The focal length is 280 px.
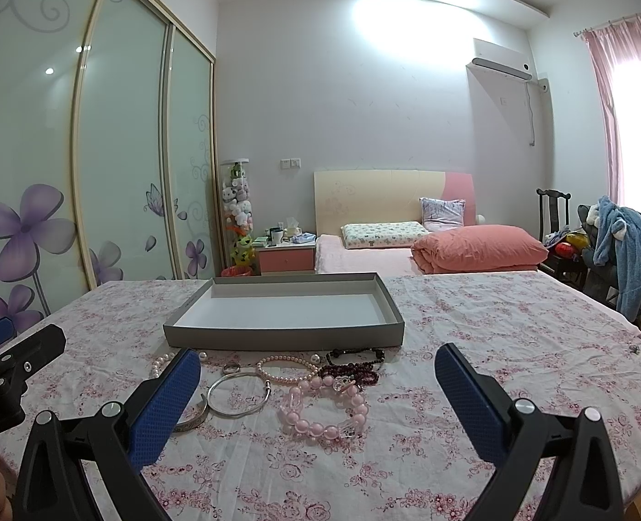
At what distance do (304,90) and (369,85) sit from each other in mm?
585

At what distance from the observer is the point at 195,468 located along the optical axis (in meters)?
0.168

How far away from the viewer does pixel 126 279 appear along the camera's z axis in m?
1.180

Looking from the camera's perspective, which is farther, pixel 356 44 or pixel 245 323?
pixel 356 44

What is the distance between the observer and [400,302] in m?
0.478

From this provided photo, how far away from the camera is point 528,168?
2309 millimetres

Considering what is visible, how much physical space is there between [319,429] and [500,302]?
0.403 meters

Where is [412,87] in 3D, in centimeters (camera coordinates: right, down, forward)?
(84.8, -160.0, 216.2)

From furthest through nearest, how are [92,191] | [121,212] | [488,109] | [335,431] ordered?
[488,109]
[121,212]
[92,191]
[335,431]

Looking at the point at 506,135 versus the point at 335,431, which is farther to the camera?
the point at 506,135

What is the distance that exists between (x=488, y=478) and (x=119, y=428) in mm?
239

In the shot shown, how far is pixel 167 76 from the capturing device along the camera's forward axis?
4.436 feet

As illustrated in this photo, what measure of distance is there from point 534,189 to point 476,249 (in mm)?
2043

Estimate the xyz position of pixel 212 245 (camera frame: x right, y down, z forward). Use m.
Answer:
(-0.934, -0.133, 2.341)

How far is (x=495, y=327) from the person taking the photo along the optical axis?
35.9cm

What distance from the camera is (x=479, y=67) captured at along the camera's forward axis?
2.052m

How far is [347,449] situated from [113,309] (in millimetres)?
532

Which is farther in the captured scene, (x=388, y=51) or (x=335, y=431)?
(x=388, y=51)

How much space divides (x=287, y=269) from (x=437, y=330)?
1.910m

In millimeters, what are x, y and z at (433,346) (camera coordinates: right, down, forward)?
(147, 111, 337)

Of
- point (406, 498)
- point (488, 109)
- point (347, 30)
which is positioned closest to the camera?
point (406, 498)

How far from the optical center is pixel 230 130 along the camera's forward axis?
227.9 centimetres

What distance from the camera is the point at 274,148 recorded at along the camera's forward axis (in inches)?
91.84
